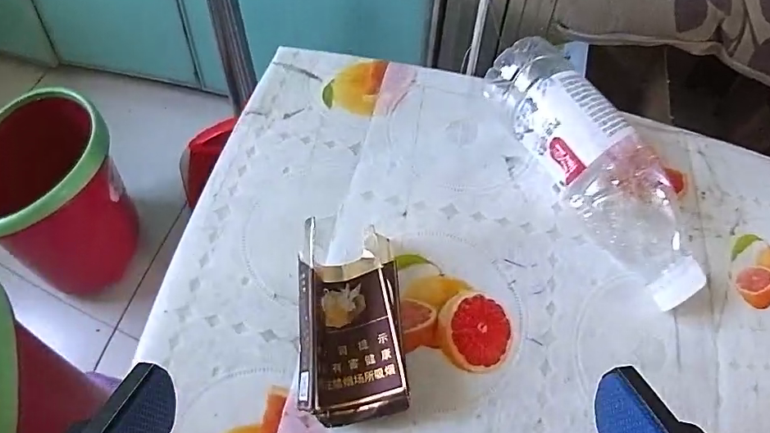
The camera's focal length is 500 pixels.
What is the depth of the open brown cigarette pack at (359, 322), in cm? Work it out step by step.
Actual size ≈ 4.6 cm
Edge pixels: (298, 322), (401, 322)
Size in pixels = 401 − 298 = 103 px
Depth = focal length × actual size ÷ size in pixels = 500 × 4.6 ÷ 103 = 22.3 cm
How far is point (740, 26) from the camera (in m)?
0.438
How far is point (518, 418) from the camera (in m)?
0.218
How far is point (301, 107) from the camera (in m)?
0.318
